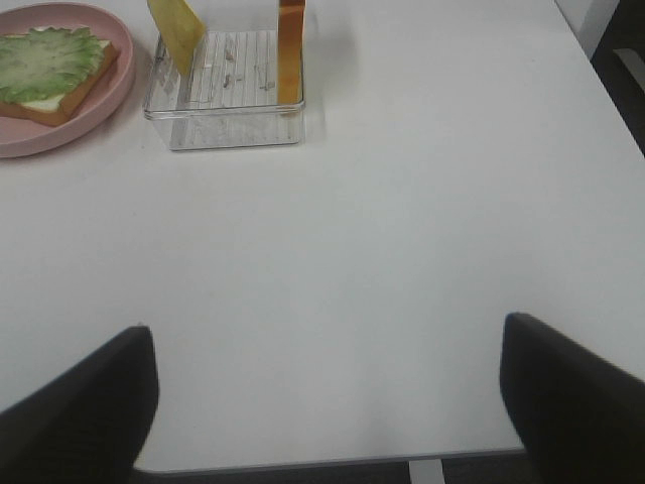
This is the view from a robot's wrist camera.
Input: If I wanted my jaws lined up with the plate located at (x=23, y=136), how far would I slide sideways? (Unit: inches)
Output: left: 10.1 in
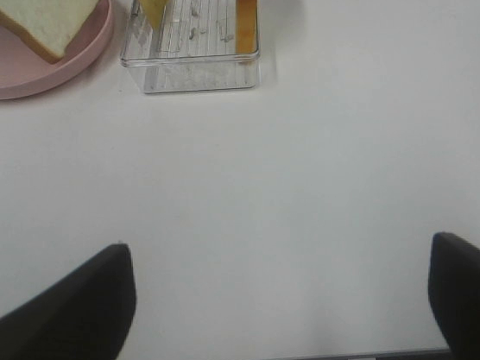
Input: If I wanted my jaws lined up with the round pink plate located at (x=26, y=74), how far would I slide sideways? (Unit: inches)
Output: left: 10.0 in
